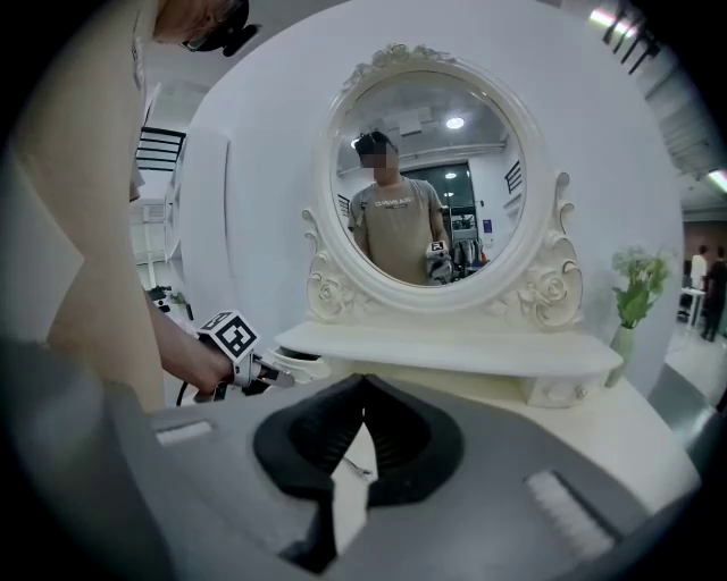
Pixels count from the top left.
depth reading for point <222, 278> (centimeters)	79.0
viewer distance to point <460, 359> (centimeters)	25.7
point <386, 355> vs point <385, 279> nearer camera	point <386, 355>
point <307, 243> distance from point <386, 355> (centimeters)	43.0
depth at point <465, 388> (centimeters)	28.7
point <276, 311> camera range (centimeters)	68.1
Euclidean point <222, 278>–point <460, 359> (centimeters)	110.2
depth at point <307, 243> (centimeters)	54.2
